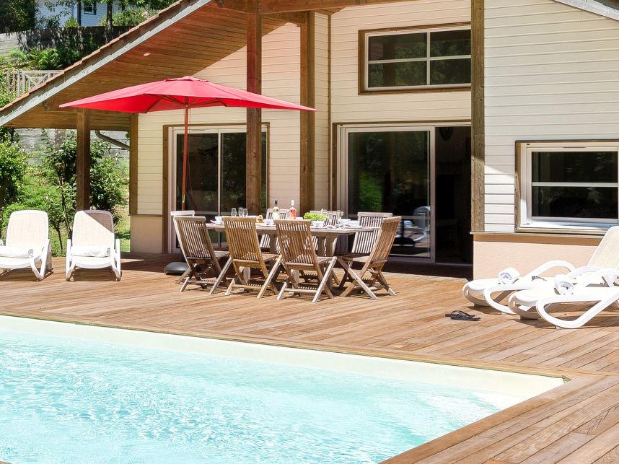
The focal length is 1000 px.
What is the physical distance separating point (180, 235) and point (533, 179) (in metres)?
4.12

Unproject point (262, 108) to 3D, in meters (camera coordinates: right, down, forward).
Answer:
(-0.61, -1.61, 12.95)

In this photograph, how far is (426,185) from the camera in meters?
13.9

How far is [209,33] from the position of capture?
1402 centimetres

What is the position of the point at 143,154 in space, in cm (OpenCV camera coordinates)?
(-264, -122, 1560)

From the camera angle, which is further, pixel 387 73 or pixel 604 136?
pixel 387 73

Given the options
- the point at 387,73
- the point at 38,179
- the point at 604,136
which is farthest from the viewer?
the point at 38,179

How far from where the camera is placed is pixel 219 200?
15.1m

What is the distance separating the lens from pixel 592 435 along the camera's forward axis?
549cm

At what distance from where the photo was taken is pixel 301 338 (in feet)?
27.2

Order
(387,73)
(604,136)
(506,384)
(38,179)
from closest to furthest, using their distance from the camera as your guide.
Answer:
(506,384)
(604,136)
(387,73)
(38,179)

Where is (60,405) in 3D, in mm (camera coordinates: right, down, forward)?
(-1727, 1201, 6876)

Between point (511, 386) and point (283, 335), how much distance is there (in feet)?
6.73

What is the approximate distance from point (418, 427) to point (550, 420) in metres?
0.91

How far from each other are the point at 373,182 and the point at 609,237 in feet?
14.7

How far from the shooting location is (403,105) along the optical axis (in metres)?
13.9

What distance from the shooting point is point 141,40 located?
510 inches

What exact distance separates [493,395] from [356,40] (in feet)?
26.3

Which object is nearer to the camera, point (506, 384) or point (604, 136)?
point (506, 384)

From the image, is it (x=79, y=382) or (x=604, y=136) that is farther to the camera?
(x=604, y=136)

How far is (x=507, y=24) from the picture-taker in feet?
38.1

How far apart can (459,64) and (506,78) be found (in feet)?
6.20

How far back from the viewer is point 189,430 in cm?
640
